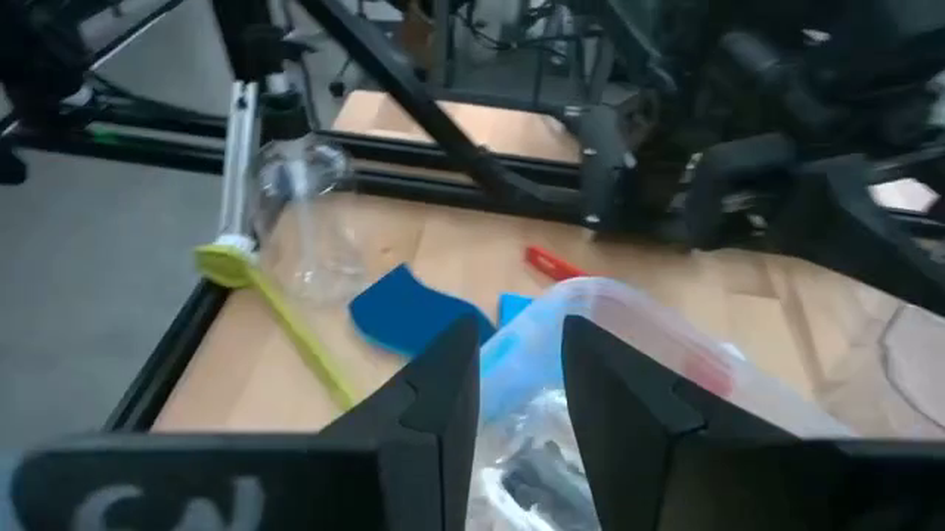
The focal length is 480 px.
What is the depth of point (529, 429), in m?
0.330
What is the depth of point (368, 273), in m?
0.420
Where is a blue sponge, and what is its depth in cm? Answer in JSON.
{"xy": [402, 311], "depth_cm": 38.2}
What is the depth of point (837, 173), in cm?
21.6
